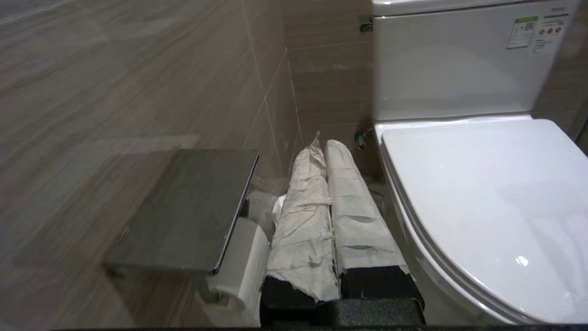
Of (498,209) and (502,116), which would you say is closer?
(498,209)

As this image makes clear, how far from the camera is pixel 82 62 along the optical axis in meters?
0.241

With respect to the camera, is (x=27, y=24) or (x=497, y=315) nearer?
(x=27, y=24)

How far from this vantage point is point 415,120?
2.718 feet

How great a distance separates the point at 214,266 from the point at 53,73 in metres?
0.187

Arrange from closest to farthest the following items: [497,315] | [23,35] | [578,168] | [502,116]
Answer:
1. [23,35]
2. [497,315]
3. [578,168]
4. [502,116]

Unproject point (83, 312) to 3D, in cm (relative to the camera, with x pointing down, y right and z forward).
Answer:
(11.4, -16.7, 23.5)

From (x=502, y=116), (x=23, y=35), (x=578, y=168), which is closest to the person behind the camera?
(x=23, y=35)

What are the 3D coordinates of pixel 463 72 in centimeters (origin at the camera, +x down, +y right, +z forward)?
(-23.9, 42.1, 73.1)

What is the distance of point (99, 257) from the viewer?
0.251 metres

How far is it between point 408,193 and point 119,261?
52.2 cm

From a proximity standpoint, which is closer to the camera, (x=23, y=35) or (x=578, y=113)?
(x=23, y=35)

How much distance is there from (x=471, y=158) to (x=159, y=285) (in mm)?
643

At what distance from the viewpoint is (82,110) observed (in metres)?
0.240

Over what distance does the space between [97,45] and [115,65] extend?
0.076ft

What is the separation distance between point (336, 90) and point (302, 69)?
142 mm

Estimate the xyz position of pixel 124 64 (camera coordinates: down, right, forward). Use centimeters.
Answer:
(-10.1, -16.3, 28.4)

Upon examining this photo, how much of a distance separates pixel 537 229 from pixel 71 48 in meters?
0.674

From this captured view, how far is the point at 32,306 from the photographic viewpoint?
19.9 centimetres

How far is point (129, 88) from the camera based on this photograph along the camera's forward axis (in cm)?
29.1

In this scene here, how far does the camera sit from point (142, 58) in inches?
12.21

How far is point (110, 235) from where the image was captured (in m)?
0.262

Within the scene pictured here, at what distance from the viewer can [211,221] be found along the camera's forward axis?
27.2 cm
